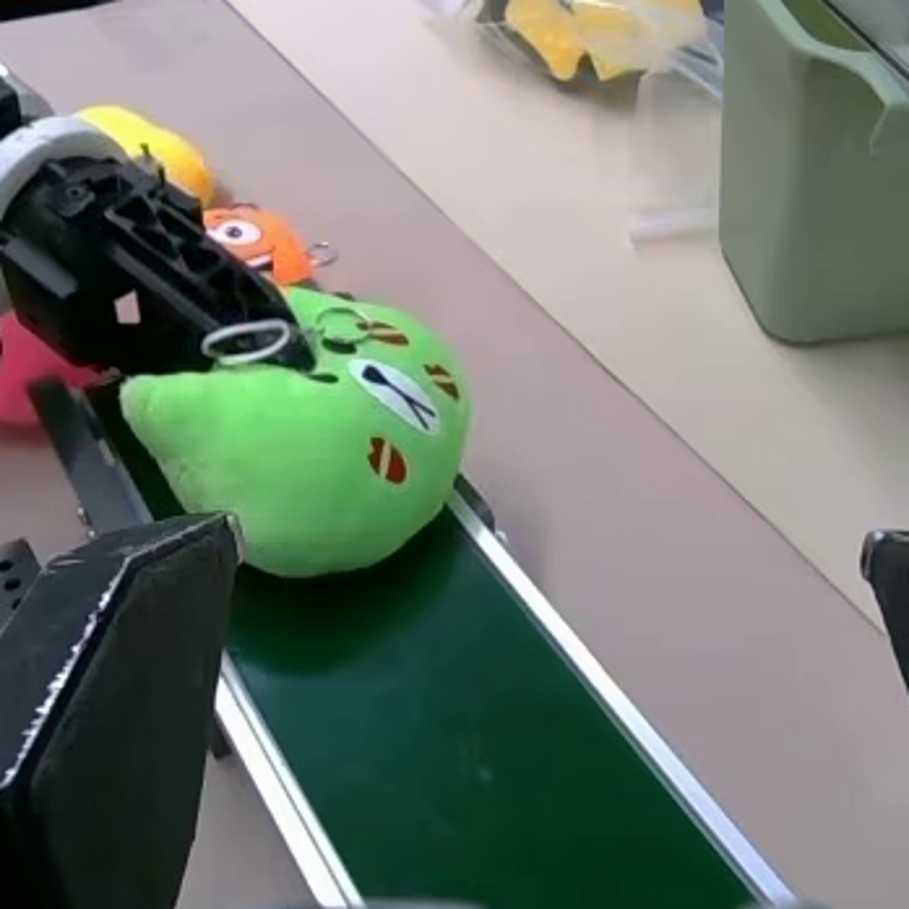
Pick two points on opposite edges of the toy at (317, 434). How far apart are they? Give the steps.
Physical size ≈ 9.8 cm
Edge pixels: (187, 509), (454, 356)
Size in the image = √((454 - 187)² + (509 - 356)²) = 308 px
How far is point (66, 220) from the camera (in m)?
0.30
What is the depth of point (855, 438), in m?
0.42
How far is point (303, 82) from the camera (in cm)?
62.0
